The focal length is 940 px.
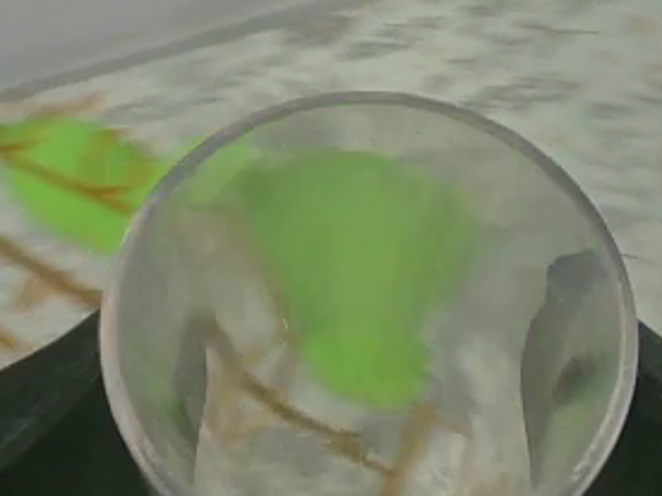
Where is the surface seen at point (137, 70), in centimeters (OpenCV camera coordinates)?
(-20.1, -18.6, 97.9)

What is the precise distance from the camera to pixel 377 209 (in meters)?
0.125

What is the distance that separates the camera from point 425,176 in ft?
0.391

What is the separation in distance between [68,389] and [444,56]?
0.745m

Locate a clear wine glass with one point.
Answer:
[372, 286]

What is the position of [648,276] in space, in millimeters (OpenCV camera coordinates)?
(225, 20, 660)

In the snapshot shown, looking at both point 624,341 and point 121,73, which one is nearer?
point 624,341

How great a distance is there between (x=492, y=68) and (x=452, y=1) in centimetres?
9.0

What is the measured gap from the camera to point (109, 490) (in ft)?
0.357

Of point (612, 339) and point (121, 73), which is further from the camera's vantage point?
point (121, 73)

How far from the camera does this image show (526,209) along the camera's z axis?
113 mm

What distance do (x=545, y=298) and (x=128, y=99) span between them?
0.897 meters

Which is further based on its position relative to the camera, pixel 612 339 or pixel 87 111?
pixel 87 111

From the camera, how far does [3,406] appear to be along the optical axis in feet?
0.307

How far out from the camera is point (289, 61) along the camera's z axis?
89.1 centimetres

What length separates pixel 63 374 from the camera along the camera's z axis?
104 millimetres

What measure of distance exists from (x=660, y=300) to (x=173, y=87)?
0.527 metres

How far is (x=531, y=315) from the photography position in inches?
4.73
